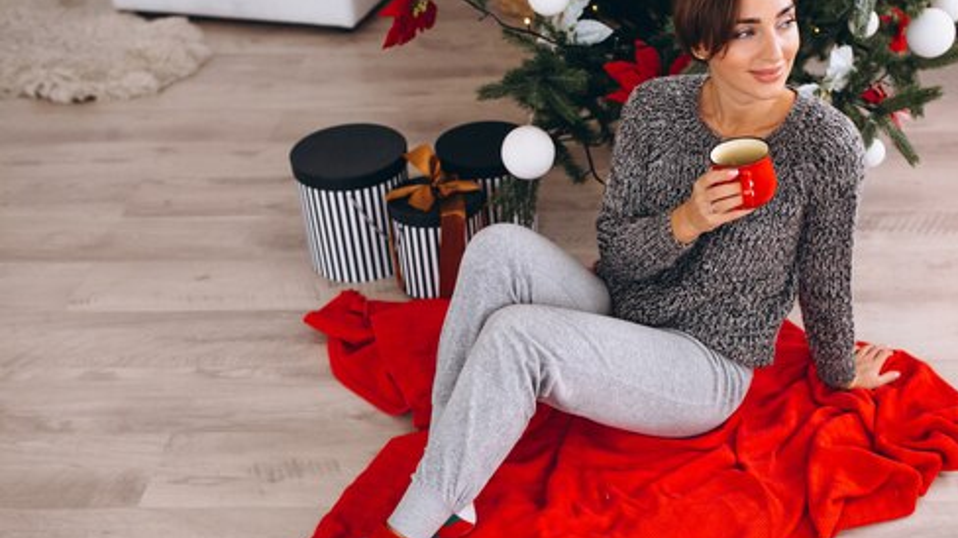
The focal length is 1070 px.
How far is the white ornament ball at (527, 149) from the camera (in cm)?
183.1
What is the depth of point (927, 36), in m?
1.825
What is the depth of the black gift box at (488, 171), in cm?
202.3
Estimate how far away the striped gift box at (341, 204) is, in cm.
202.1
